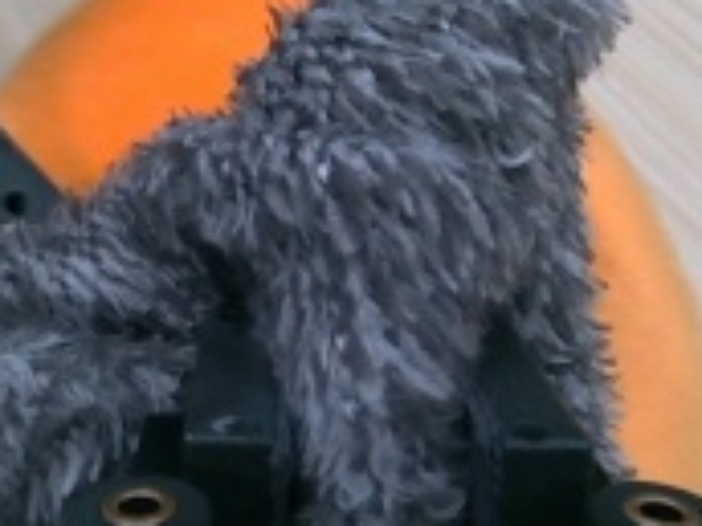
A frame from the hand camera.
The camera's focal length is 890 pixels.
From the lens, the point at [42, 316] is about 89 millimetres away.
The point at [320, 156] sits 81 millimetres from the camera.
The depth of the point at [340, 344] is 78 millimetres.
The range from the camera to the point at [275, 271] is 82 millimetres.
